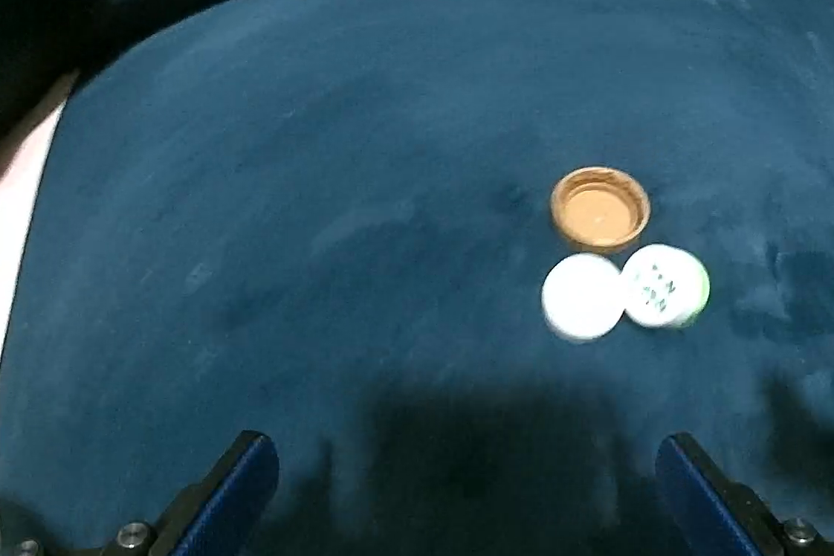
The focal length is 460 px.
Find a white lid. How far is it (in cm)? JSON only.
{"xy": [580, 297], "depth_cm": 16.3}
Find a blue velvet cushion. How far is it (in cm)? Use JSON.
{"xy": [400, 124], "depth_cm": 21.5}
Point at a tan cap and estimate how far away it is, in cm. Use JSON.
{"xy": [598, 212], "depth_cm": 18.2}
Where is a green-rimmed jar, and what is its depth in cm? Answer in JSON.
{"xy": [665, 286], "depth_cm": 15.5}
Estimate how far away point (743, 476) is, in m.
0.141
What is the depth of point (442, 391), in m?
0.164
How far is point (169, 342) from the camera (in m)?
0.181
